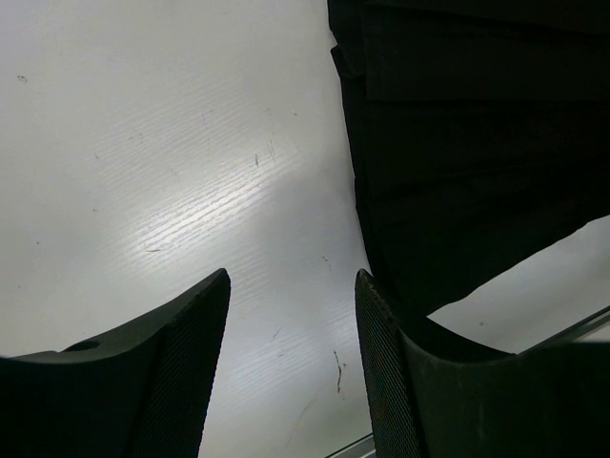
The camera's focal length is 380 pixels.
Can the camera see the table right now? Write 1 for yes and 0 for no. 1
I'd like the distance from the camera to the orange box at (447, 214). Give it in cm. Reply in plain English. I'd need a view that shows the orange box, and this one doesn't.
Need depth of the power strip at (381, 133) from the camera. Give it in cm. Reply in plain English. I don't see a power strip.
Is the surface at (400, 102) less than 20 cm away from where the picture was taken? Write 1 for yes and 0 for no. 0
